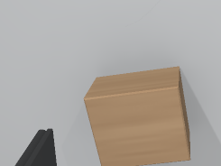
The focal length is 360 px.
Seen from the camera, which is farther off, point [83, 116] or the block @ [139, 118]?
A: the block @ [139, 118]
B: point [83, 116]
B
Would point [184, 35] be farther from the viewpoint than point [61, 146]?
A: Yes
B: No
B
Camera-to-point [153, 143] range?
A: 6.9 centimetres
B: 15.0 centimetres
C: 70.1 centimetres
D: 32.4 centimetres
B
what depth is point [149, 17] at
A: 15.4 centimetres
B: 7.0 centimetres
A
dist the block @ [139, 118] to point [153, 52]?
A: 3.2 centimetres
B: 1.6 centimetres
A
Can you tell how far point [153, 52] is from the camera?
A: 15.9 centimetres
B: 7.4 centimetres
A
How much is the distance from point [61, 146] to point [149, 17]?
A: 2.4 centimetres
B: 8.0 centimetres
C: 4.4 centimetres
B
